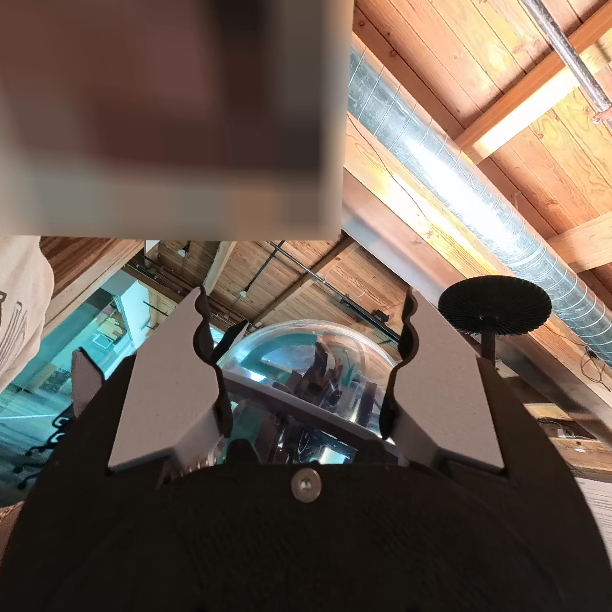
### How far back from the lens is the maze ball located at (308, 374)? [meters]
0.147 m from the camera.

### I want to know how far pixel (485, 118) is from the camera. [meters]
1.728 m, roughly.

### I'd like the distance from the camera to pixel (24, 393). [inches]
Close to 175.9 in.

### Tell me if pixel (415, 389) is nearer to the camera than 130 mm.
Yes

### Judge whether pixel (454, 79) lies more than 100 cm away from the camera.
Yes

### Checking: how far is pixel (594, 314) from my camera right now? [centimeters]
I'd estimate 182.7 cm.

